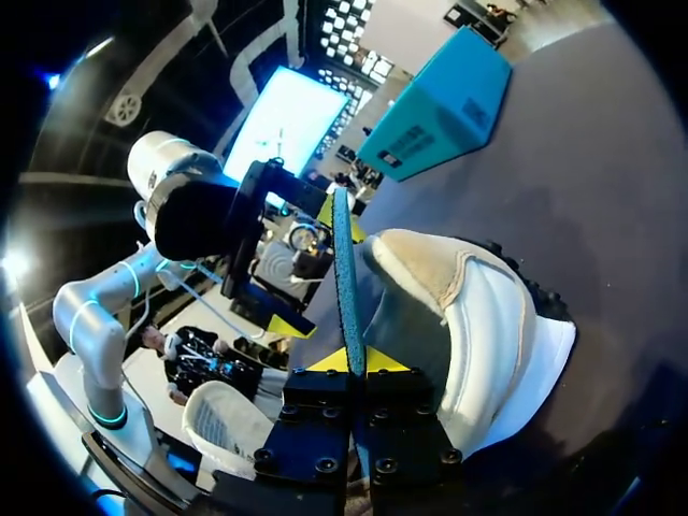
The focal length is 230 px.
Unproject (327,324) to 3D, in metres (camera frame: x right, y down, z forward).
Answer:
(-0.074, 0.140, 0.514)

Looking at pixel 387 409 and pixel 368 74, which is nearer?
pixel 387 409

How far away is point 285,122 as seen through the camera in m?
1.367

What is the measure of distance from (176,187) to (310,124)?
1.615 metres

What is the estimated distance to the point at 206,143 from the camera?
411.6cm

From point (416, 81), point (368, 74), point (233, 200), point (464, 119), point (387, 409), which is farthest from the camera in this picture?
point (368, 74)

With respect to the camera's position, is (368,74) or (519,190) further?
(368,74)

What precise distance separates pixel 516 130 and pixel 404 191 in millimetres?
320

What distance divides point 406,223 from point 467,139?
188 millimetres

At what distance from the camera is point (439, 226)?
295mm

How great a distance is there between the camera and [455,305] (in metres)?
0.078

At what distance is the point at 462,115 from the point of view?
0.251 metres

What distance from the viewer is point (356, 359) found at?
3.57 inches

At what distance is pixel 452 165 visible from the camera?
346 mm

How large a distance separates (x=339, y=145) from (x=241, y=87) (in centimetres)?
325.5

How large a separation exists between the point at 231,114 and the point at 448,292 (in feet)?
21.191

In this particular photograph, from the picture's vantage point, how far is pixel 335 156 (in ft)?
19.080

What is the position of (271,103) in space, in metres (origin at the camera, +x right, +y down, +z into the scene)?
(-0.648, -1.189, 1.275)

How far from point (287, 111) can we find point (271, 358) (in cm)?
341.6

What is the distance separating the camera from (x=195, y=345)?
3.695 feet

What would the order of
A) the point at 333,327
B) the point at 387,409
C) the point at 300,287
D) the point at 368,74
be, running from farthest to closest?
the point at 368,74 → the point at 300,287 → the point at 333,327 → the point at 387,409

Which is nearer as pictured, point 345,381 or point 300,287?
point 345,381

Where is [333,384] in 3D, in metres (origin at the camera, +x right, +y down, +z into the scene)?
(-0.009, 0.045, 0.076)
